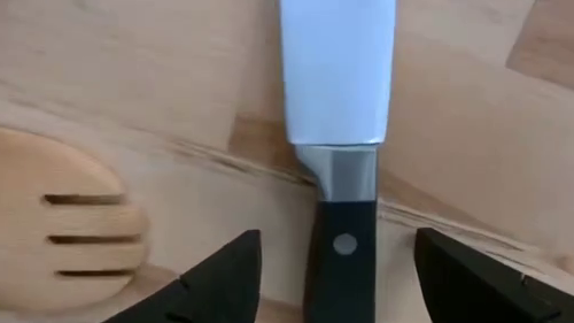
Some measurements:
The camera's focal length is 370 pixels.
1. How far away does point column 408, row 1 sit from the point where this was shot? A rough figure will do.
9 cm.
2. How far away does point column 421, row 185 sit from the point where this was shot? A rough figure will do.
10 cm.
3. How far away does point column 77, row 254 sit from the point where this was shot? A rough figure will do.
12 cm.
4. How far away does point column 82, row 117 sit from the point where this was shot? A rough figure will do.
11 cm.
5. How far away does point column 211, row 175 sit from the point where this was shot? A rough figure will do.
11 cm.
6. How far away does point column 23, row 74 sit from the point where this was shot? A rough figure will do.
11 cm.
